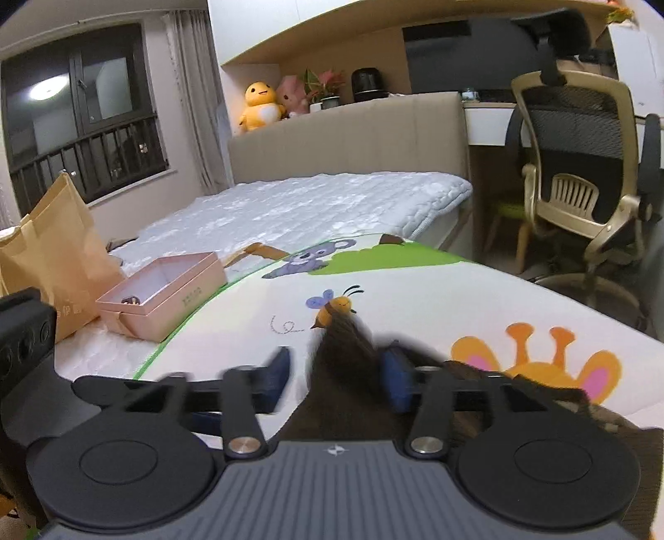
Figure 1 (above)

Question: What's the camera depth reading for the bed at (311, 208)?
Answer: 945 mm

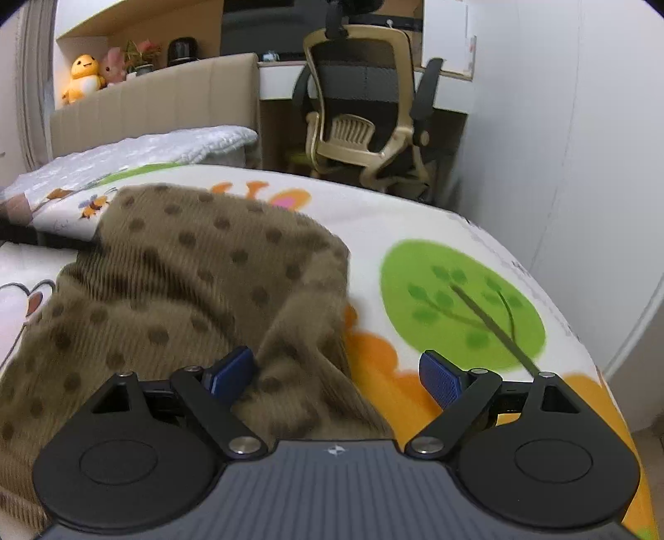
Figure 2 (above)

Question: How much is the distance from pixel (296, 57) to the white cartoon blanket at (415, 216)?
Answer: 1396 mm

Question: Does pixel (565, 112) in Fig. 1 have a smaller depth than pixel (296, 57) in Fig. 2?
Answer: Yep

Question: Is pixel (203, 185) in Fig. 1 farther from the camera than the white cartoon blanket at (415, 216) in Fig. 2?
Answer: Yep

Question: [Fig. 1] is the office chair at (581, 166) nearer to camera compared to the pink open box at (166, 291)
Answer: Nope

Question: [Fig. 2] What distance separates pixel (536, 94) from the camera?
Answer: 604 mm

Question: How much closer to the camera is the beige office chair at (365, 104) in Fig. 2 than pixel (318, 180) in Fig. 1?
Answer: 358 mm

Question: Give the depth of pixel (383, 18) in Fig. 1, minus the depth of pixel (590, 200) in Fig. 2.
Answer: 724 mm

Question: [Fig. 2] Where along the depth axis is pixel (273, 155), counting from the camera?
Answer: 1426 mm

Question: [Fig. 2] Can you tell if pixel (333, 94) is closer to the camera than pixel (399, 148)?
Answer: Nope

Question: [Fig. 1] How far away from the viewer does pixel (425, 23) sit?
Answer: 1206 mm

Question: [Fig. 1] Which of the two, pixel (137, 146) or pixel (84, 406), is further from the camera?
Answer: Pixel (137, 146)

